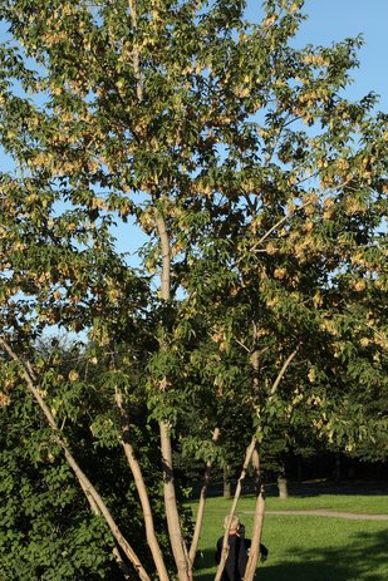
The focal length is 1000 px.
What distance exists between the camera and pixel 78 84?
1196 cm

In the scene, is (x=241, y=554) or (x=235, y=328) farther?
(x=241, y=554)

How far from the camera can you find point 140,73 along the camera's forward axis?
12249mm

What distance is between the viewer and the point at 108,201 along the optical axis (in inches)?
459

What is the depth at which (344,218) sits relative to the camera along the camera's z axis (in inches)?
455

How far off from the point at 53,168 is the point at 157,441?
3776 mm

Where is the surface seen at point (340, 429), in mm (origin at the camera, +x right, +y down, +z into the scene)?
(1610, 1522, 11311)

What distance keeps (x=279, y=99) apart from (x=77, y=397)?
437 centimetres

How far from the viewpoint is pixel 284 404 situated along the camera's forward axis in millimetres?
11072

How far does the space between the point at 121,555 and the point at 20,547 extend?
4.14 feet

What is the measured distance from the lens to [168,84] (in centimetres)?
1150

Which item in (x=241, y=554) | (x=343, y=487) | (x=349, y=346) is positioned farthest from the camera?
(x=343, y=487)

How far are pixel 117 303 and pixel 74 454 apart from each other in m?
2.23

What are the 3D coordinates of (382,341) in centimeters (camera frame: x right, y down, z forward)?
(208, 56, 1133)

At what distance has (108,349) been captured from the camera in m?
12.2

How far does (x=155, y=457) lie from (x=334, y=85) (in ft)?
17.1

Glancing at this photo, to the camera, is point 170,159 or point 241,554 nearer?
point 170,159

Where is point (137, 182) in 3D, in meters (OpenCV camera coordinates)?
(-0.64, -1.22, 11.30)

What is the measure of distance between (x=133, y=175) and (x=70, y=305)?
1.93 meters

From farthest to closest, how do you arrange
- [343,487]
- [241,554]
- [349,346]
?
1. [343,487]
2. [241,554]
3. [349,346]

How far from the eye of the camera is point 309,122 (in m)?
12.2

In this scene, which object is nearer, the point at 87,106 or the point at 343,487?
the point at 87,106

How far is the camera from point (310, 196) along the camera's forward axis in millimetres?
11741
